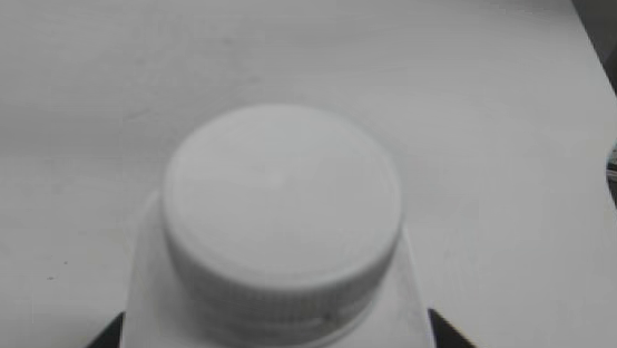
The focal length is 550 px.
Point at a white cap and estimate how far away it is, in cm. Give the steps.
Pixel: (281, 196)
Edge pixels: (267, 105), (301, 344)
Apparent size = sqrt((301 - 267)^2 + (344 - 105)^2) = 241 px
True size: about 3.9 cm
Depth = focal length * true size / apparent size = 550 * 3.9 / 241 = 8.9 cm
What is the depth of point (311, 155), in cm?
8.7
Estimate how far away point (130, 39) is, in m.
0.273
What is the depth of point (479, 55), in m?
0.274
